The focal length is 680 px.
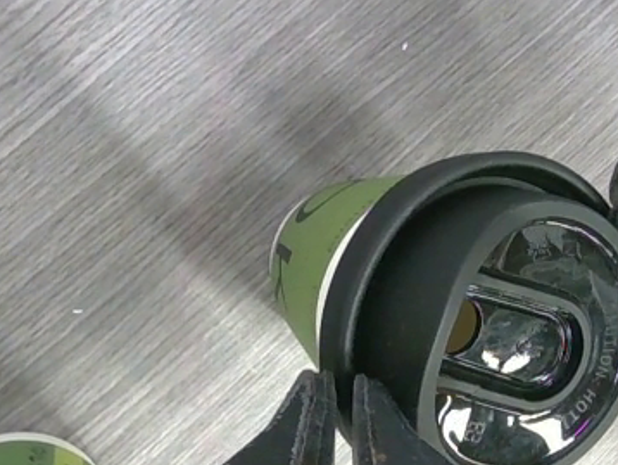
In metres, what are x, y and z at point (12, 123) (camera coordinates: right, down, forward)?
(-0.094, -0.034, 0.227)

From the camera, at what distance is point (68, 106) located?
0.759ft

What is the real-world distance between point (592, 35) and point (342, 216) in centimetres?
17.7

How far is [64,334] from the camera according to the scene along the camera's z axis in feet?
0.783

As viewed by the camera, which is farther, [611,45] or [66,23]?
[611,45]

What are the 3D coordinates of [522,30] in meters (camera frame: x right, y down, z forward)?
(0.087, -0.082, 0.278)

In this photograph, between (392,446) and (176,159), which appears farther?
(176,159)

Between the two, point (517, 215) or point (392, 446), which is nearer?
point (392, 446)

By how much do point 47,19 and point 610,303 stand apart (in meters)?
0.189

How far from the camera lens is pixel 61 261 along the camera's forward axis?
0.236m

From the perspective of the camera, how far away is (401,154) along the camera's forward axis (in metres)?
0.268

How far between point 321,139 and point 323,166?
1.0cm

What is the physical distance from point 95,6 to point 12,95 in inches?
1.54

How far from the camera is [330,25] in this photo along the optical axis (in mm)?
254

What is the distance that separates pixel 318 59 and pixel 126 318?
0.381 ft

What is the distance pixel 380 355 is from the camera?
0.143 meters

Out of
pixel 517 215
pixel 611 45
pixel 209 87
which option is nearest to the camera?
pixel 517 215

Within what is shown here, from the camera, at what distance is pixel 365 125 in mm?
263

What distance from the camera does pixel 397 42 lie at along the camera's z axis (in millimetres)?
263

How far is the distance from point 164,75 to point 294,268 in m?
0.091

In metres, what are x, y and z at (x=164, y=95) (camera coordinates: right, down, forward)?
(-0.049, -0.046, 0.240)

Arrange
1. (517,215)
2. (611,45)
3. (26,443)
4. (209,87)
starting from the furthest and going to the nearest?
(611,45)
(209,87)
(26,443)
(517,215)

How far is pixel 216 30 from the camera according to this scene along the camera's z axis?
24.3 centimetres
